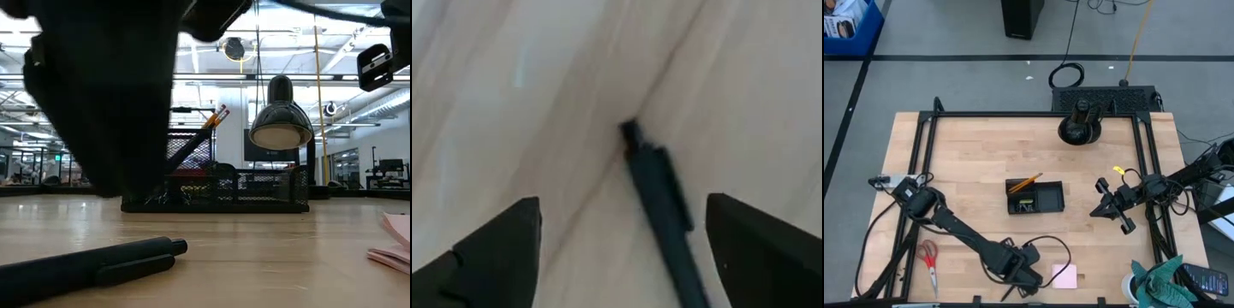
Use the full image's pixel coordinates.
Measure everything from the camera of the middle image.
Left or right: where is the black pen near (666,226) relative to the jaws?
=> right
State the up/down offset of the black pen near (666,226) from the gripper's pointing line in the gripper frame. Report lengths in meters.
=> down: 0.019 meters
